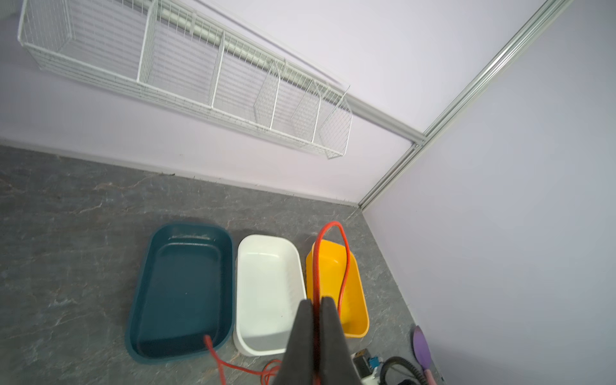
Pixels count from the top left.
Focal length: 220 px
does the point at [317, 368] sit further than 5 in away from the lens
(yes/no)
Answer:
No.
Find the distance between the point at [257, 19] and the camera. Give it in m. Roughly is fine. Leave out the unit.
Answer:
0.45
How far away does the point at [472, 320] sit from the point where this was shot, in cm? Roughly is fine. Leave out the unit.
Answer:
67
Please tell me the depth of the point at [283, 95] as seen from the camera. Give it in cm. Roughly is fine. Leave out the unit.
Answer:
59
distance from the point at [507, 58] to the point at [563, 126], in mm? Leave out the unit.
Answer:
258
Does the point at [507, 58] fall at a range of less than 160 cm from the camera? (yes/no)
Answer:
Yes.
